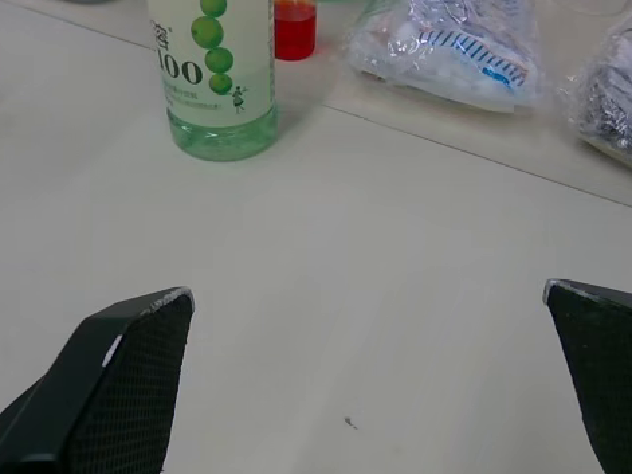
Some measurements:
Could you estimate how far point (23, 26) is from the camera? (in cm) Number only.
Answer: 40.0
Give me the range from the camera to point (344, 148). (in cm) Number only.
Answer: 31.3
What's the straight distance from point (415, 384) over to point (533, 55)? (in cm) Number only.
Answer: 26.9
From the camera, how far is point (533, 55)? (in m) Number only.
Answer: 0.364
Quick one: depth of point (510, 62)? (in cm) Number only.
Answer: 31.0
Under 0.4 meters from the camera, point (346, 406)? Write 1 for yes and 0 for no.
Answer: 1
